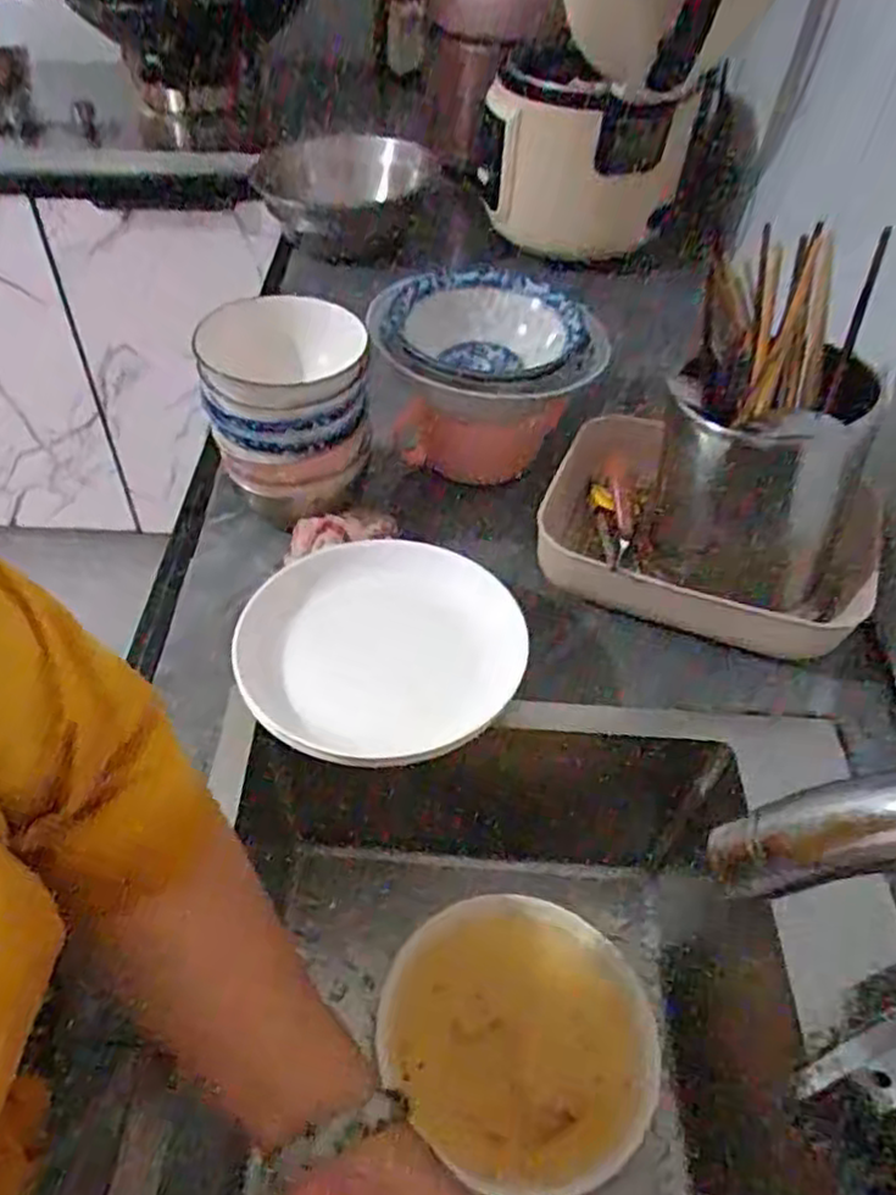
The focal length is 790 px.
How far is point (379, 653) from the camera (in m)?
0.564
